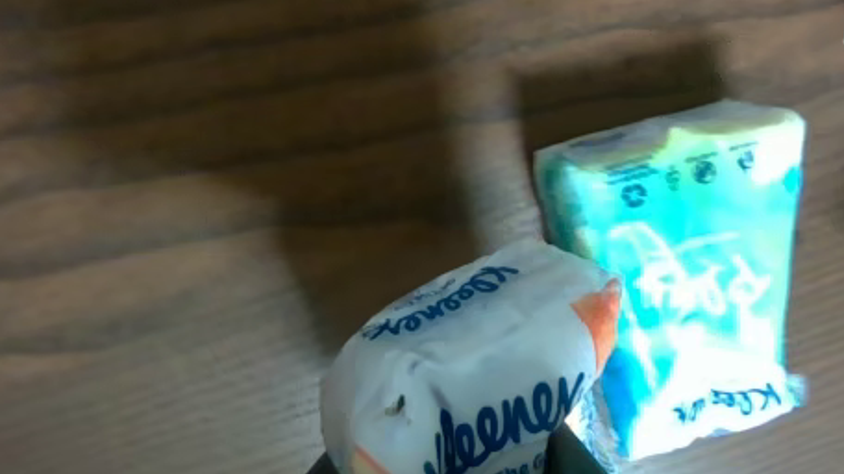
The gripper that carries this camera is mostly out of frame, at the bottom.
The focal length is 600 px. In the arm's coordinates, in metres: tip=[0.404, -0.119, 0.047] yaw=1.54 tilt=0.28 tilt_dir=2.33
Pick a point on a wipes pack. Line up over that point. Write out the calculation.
Wipes pack: at (463, 374)
Where the gripper would land: (442, 450)
Error right in the image ≈ -0.001 m
Error up in the image ≈ 0.023 m
Image right, in the arm's axes = (cos(yaw), sin(yaw)) = (cos(1.54), sin(1.54)) = (0.031, 1.000)
Image up, in the arm's axes = (-sin(yaw), cos(yaw)) = (-1.000, 0.031)
Move = error right · image right + error up · image up = -0.001 · (0.031, 1.000) + 0.023 · (-1.000, 0.031) = (-0.023, 0.000) m
Target = tip + move = (0.404, -0.119) + (-0.023, 0.000) = (0.381, -0.119) m
Distance to move = √((-0.023)² + 0.000²) = 0.023 m
Lined up before moving (within 0.02 m)? 0.023 ≥ 0.02, so no
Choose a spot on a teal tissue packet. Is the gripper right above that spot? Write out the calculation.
Teal tissue packet: at (669, 191)
Where the gripper would land: (442, 450)
Error right in the image ≈ 0.050 m
Error up in the image ≈ 0.037 m
Image right, in the arm's axes = (cos(yaw), sin(yaw)) = (cos(1.54), sin(1.54)) = (0.031, 1.000)
Image up, in the arm's axes = (-sin(yaw), cos(yaw)) = (-1.000, 0.031)
Move = error right · image right + error up · image up = 0.050 · (0.031, 1.000) + 0.037 · (-1.000, 0.031) = (-0.035, 0.051) m
Target = tip + move = (0.404, -0.119) + (-0.035, 0.051) = (0.369, -0.068) m
Distance to move = √((-0.035)² + 0.051²) = 0.062 m
Lined up (within 0.02 m)? 0.062 ≥ 0.02, so no
